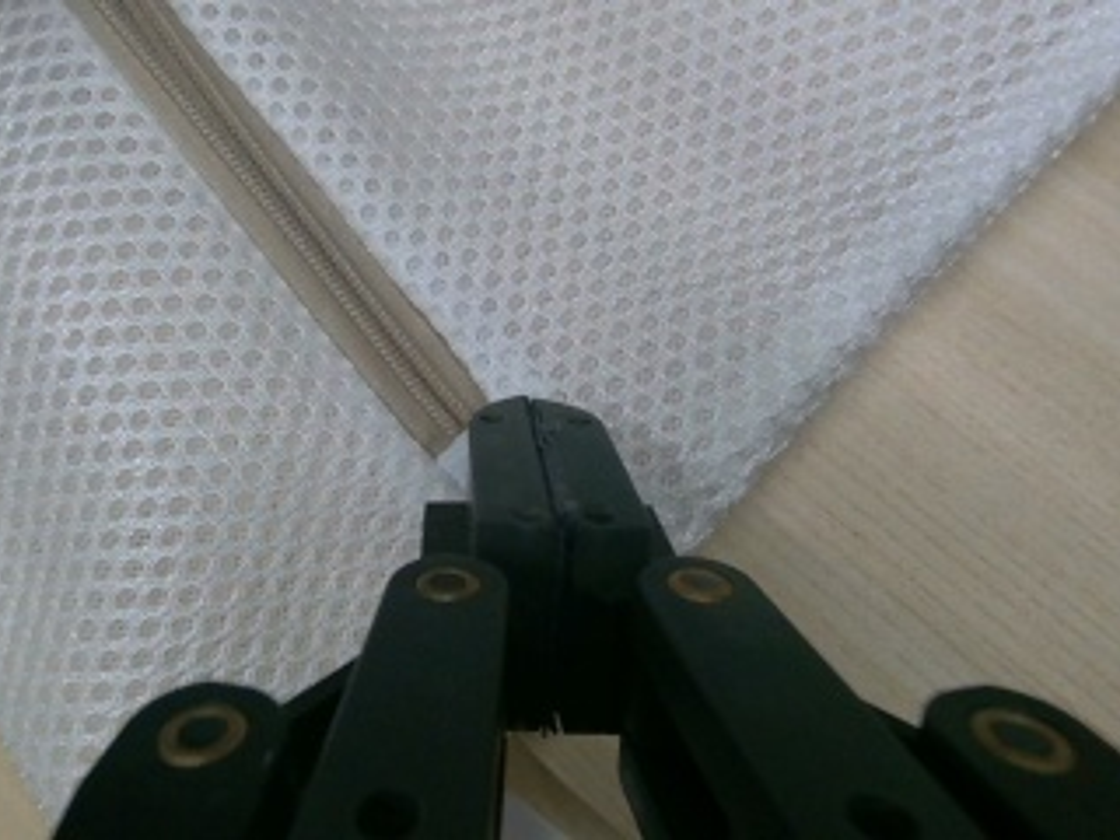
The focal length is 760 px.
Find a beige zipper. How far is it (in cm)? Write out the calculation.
Pixel: (348, 292)
Edge pixels: (248, 230), (310, 179)
Apparent size = √((310 - 248)² + (230 - 179)²) = 80 px
Physical size ≈ 1.3 cm
Distance from the camera = focal length × physical size / apparent size = 760 × 1.3 / 80 = 12.3 cm
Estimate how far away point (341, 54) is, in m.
0.127
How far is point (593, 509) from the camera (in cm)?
7.6
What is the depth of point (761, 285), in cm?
11.1
